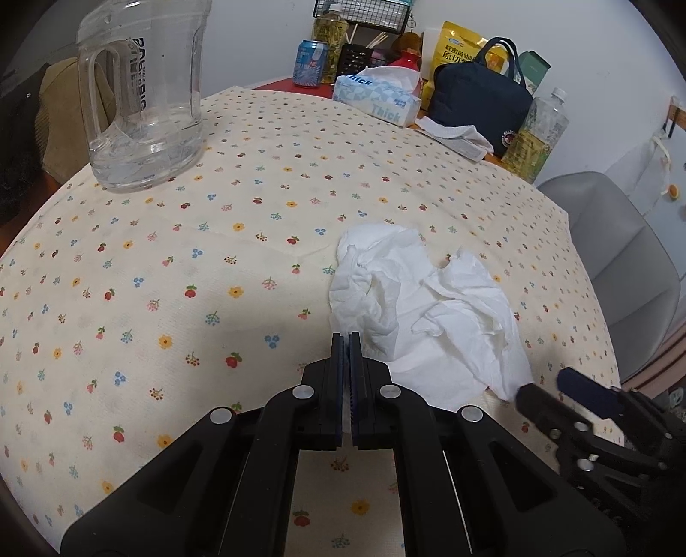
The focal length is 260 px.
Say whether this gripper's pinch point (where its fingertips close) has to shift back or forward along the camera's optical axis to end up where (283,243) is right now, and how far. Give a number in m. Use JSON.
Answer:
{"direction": "forward", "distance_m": 0.033}

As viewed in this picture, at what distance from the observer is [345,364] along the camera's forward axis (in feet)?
0.343

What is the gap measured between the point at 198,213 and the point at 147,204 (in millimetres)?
50

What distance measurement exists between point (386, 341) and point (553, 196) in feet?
1.927

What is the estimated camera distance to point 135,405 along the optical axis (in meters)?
0.082

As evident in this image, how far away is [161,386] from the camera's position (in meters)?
0.092

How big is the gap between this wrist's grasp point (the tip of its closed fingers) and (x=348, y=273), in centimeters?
4.3

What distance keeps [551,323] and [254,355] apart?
240 mm

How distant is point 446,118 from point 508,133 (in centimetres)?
14.5

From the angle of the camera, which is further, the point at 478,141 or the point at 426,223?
the point at 478,141

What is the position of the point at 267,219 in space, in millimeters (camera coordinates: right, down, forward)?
(-52, -38, 174)

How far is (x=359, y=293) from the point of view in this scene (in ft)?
0.484

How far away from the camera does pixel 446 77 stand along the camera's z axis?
415 millimetres

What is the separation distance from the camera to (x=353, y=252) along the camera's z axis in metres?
0.165

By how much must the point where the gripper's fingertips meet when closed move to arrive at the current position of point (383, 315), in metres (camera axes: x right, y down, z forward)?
(0.022, -0.013, 0.007)

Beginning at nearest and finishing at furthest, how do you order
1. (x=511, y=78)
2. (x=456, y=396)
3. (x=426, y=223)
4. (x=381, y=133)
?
1. (x=456, y=396)
2. (x=426, y=223)
3. (x=381, y=133)
4. (x=511, y=78)

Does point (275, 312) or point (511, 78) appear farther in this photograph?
point (511, 78)

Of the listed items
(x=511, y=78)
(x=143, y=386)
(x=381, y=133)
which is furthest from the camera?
(x=511, y=78)

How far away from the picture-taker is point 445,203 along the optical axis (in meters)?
0.251

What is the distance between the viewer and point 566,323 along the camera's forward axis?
0.615 feet

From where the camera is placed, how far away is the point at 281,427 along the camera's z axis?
2.32 inches

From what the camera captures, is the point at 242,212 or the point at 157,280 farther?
the point at 242,212

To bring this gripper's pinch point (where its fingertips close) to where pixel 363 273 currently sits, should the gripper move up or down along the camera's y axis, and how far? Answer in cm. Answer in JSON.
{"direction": "up", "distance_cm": 3.5}

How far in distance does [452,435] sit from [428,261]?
12.5 centimetres

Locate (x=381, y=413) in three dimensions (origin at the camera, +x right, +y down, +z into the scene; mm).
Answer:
(12, 42, 70)

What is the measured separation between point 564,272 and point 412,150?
26.2cm

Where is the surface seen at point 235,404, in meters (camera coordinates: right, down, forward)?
(-0.047, 0.057, 0.099)
